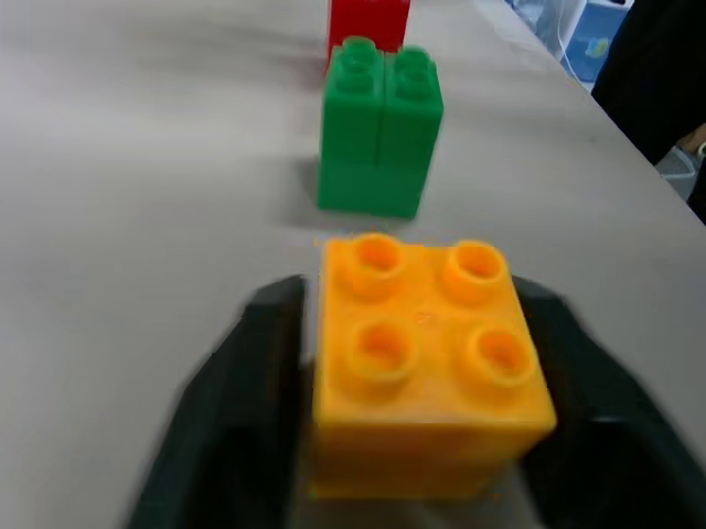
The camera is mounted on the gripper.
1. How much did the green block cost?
The photo doesn't show a price, so I can't tell how much the green block cost.
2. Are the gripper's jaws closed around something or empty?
They are closed around something.
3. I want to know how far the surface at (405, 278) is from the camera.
7.8 centimetres.
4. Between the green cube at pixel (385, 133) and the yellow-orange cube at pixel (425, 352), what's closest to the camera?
The yellow-orange cube.
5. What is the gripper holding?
It is holding a yellow-orange toy building block with four round studs on top.
